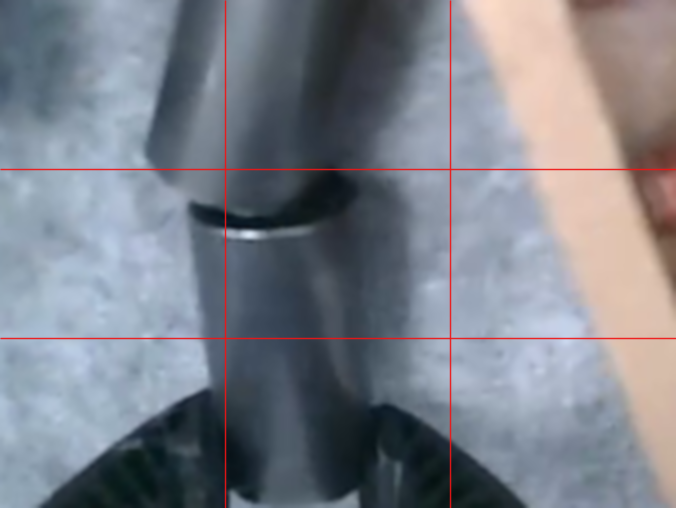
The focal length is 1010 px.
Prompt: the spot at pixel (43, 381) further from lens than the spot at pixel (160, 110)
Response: Yes.

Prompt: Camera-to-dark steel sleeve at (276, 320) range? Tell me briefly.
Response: Estimated at 4.0 inches.

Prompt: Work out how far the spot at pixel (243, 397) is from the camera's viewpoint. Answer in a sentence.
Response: The depth is 4.3 inches.

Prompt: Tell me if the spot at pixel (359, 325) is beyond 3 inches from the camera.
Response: Yes.

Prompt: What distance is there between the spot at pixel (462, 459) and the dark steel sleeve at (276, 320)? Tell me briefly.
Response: roughly 1.1 inches

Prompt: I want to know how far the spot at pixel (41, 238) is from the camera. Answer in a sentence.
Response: Its depth is about 4.6 inches.

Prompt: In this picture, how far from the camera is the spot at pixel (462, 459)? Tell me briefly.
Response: Estimated at 4.4 inches.

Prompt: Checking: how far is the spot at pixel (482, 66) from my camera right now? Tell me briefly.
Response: About 4.2 inches from the camera.

